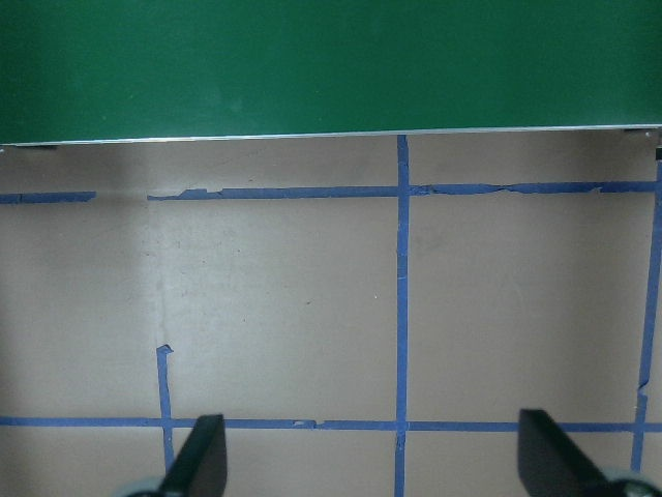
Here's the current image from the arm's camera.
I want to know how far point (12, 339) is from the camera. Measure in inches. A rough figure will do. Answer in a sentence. Point (12, 339) sits 20 in from the camera.
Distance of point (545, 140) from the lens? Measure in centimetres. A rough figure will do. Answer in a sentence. The distance between the lens and point (545, 140) is 44 cm.
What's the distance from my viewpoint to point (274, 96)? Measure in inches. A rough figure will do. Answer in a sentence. The depth of point (274, 96) is 15 in.
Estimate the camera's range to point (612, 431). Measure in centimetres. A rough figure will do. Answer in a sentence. Point (612, 431) appears at a camera distance of 48 cm.
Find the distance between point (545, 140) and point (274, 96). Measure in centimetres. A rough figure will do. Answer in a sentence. Between point (545, 140) and point (274, 96), the distance is 25 cm.
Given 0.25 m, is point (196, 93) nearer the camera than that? no
